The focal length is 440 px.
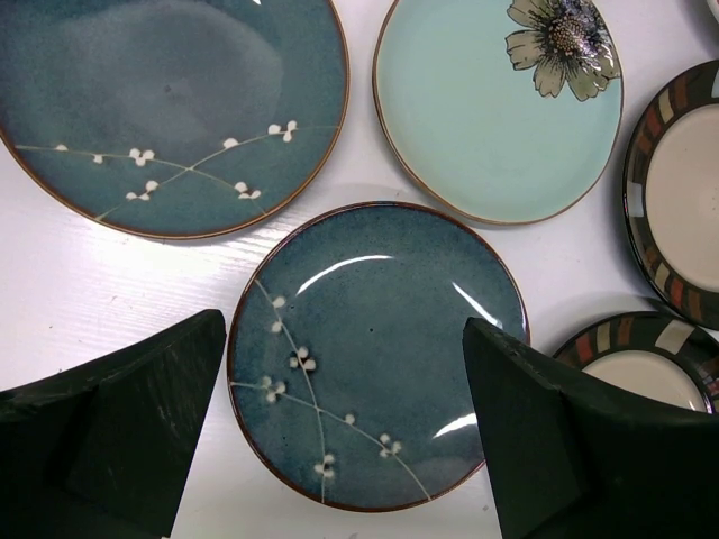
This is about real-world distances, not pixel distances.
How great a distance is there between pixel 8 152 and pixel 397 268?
0.847 feet

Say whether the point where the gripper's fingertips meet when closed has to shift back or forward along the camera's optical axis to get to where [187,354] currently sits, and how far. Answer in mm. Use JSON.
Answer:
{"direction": "back", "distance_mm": 30}

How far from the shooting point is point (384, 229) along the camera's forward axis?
30.1 centimetres

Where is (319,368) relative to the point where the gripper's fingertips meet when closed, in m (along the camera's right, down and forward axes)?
(-0.021, 0.049, 0.153)

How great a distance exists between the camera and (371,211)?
29.3 centimetres

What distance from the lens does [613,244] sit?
360 millimetres

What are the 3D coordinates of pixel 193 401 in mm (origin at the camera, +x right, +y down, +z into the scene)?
(-47, 36, 125)

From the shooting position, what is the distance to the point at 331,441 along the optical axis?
300 millimetres

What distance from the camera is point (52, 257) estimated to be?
0.276 m

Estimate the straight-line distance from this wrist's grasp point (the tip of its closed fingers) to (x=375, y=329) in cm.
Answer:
16.5

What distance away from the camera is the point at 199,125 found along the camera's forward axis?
285 mm

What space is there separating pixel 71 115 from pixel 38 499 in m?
0.270

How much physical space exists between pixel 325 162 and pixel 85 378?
0.218m

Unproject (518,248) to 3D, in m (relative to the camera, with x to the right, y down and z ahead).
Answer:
(0.123, -0.019, 0.342)

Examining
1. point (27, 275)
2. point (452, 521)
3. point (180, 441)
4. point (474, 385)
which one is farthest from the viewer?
point (452, 521)

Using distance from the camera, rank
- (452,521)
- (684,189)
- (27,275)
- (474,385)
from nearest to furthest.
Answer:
(474,385) < (27,275) < (452,521) < (684,189)

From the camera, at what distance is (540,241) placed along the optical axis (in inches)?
13.63

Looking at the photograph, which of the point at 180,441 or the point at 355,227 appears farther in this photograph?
the point at 355,227

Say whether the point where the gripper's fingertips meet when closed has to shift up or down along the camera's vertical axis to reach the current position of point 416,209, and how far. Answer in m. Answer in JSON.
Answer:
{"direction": "up", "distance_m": 0.060}

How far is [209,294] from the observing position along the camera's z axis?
29.5 cm

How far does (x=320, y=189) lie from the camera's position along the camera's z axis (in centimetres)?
31.0

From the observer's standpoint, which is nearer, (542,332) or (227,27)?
(227,27)

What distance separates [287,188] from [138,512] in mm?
213

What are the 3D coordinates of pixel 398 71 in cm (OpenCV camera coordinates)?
(2.7, -14.2, 30.7)

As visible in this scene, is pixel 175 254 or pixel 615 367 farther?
pixel 615 367

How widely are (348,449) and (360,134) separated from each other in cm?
22.1

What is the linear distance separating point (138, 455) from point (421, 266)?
24.2 centimetres
